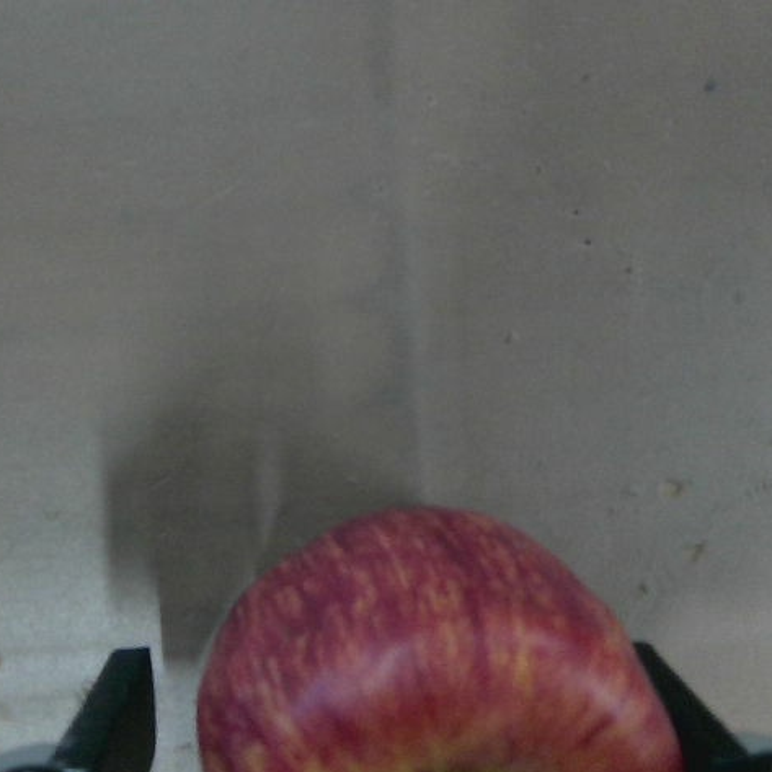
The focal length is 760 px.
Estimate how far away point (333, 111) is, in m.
0.142
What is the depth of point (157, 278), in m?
0.145
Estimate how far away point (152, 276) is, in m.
0.145
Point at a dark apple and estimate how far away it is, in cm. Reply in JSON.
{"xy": [423, 645], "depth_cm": 10.1}
